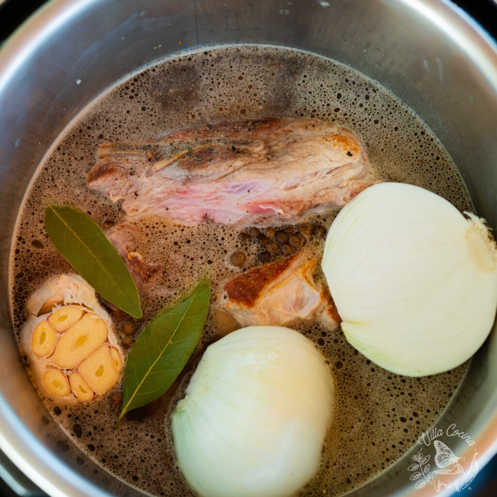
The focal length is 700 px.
(1) How far from the camera would you say point (412, 218) is? Roughly is fine. Spell it out.
Solution: thirty centimetres
(2) what's the real distance the cut garlic clove located at (80, 340) to the seared pork rib located at (234, 172)
Roughly is fine. Spell it out.
Solution: ten centimetres
(3) Find the depth of the cut garlic clove located at (80, 340). Roughly is fine. Spell it out.
Solution: thirty-two centimetres
(4) Checking: how far is point (412, 218) from point (125, 336)? Roughly is fine. Spell it out.
Solution: fourteen centimetres
(5) Estimate the distance that separates the bay leaf located at (163, 349) and point (365, 64). Roughly is fine. Spell it out.
Solution: seventeen centimetres
(6) Depth estimate for the bay leaf located at (163, 349), please. Roughly is fine. Spell it out.
Solution: thirty-two centimetres
(7) Camera-to-seared pork rib located at (234, 172) range? Roughly is fine. Spell it out.
Solution: thirty-two centimetres
(8) Give me the depth of point (125, 336). Roughly is fine. Spell it out.
Solution: thirty-three centimetres
